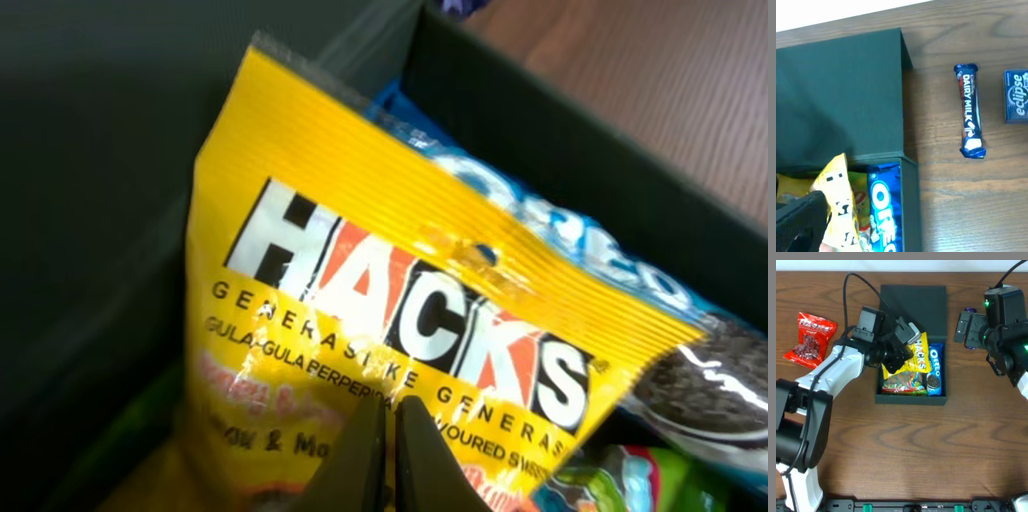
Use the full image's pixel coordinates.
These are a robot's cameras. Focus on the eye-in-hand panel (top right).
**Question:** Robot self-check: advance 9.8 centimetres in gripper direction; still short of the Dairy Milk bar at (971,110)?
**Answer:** Yes

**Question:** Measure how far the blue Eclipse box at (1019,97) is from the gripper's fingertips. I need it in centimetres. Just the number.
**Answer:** 26.5

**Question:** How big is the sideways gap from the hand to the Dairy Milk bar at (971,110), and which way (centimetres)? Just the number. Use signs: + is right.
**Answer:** +4.9

